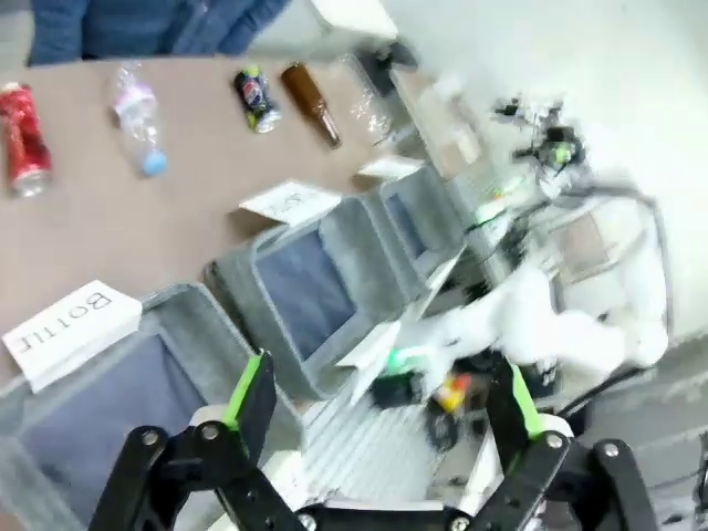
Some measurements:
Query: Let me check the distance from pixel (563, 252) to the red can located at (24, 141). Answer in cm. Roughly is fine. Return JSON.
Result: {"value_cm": 272}
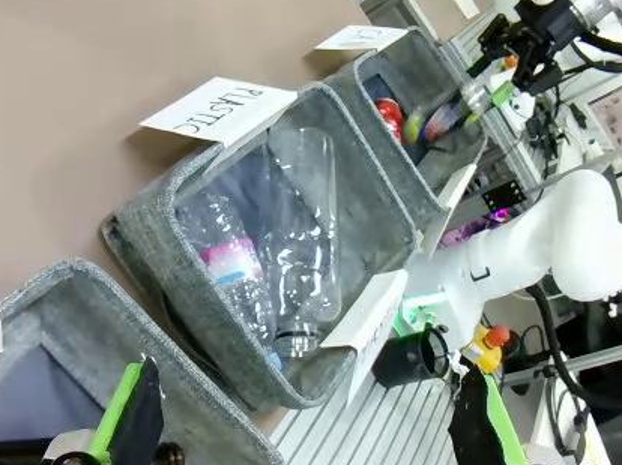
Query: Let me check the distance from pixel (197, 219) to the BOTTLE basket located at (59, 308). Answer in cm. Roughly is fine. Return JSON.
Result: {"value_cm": 15}
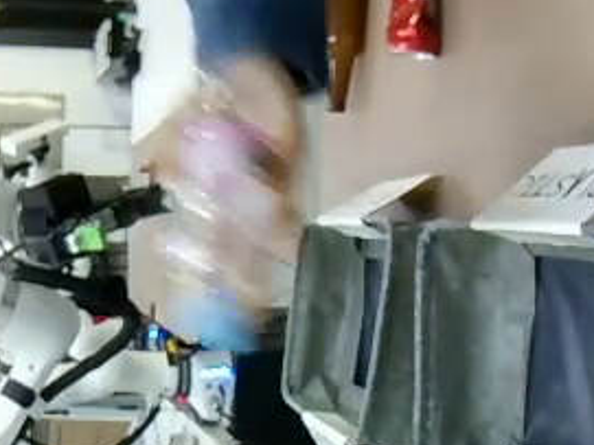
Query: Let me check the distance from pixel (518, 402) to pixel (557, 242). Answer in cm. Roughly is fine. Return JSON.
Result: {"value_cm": 19}
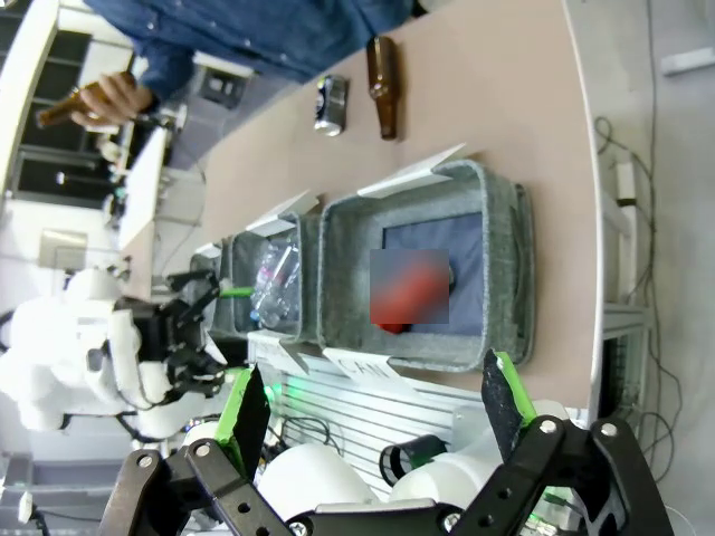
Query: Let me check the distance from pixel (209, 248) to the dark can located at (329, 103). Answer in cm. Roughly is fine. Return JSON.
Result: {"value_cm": 50}
